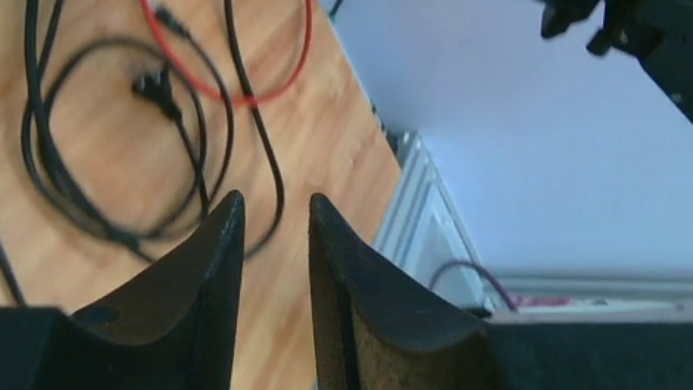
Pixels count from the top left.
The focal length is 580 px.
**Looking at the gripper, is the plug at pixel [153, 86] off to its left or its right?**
left

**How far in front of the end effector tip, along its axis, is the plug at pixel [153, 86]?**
about 209mm

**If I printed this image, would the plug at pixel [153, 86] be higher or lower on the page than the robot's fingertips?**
higher

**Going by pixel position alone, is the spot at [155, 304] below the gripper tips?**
yes

